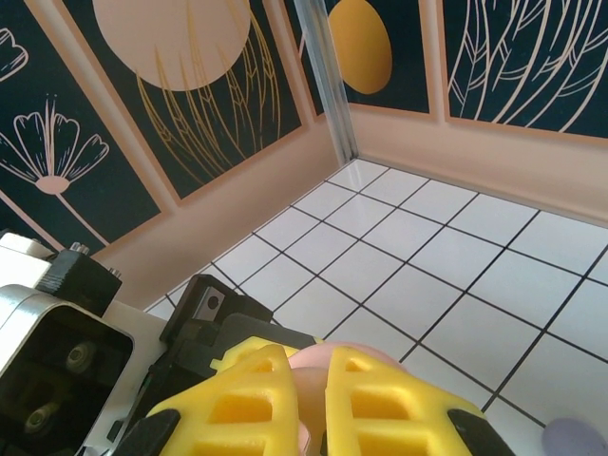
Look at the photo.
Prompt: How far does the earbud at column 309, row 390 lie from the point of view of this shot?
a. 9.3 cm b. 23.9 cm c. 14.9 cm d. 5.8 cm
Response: a

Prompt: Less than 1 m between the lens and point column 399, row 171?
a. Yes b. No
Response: a

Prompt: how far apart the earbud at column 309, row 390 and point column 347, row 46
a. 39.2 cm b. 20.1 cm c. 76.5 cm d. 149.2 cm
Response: c

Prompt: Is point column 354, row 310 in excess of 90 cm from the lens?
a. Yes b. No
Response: b

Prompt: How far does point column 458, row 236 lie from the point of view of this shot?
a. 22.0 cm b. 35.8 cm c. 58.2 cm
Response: c

